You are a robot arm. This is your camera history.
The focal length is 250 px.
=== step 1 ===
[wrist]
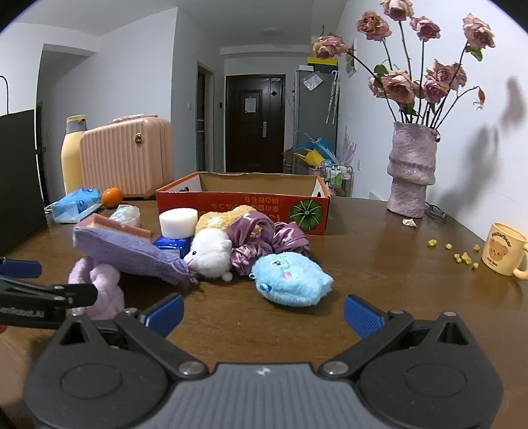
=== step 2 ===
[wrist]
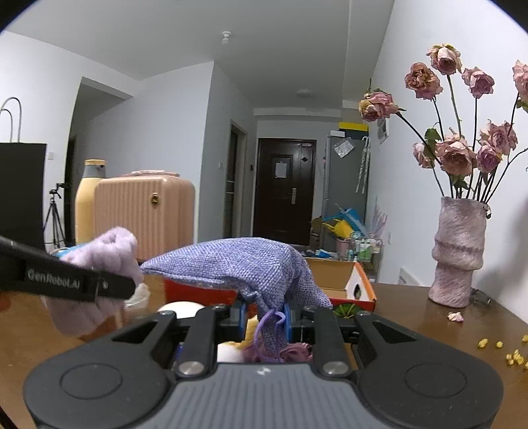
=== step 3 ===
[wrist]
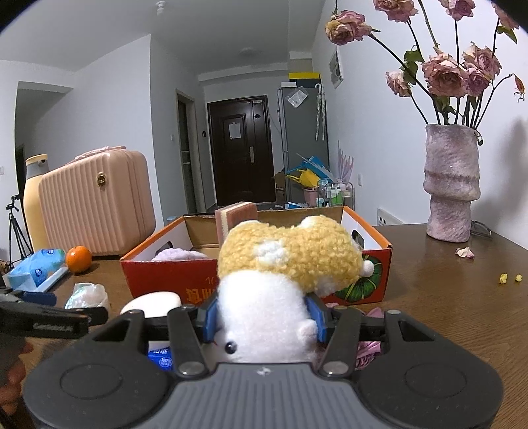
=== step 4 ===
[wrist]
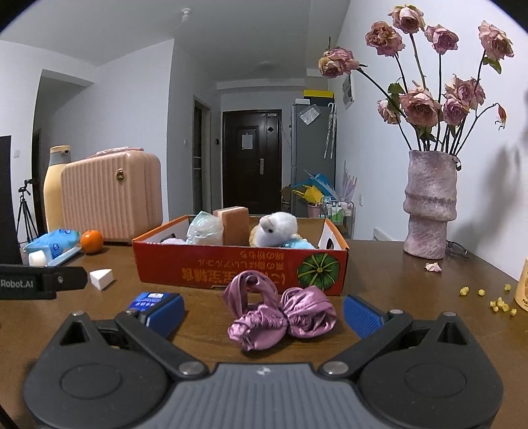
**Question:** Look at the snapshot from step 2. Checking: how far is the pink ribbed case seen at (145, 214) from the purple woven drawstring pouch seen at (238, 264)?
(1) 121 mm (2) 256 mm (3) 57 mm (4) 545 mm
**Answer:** (4) 545 mm

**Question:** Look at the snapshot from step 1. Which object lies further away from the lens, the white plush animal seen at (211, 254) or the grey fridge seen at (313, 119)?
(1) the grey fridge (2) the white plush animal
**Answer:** (1) the grey fridge

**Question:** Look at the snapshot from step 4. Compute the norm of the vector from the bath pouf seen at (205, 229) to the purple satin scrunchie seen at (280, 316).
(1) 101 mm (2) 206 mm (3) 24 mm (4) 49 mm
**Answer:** (2) 206 mm

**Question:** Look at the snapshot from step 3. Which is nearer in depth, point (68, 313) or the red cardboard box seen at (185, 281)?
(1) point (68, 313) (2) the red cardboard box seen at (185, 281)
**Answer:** (1) point (68, 313)

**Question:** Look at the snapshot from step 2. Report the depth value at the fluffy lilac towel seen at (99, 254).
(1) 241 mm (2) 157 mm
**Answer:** (2) 157 mm

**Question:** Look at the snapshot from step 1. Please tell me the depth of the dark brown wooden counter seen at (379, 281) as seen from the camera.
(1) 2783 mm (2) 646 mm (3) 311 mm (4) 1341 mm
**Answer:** (3) 311 mm

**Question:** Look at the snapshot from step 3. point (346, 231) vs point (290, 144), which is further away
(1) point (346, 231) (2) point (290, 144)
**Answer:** (2) point (290, 144)

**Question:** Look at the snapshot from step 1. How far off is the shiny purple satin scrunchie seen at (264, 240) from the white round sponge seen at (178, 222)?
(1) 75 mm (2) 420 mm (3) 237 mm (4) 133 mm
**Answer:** (4) 133 mm

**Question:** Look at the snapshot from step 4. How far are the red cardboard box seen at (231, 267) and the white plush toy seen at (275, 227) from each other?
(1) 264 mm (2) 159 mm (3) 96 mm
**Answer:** (3) 96 mm

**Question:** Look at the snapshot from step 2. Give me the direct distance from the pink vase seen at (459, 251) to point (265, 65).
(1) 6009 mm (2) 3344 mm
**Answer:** (2) 3344 mm

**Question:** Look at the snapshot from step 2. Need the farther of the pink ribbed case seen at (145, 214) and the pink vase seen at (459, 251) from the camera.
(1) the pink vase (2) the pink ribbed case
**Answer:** (2) the pink ribbed case

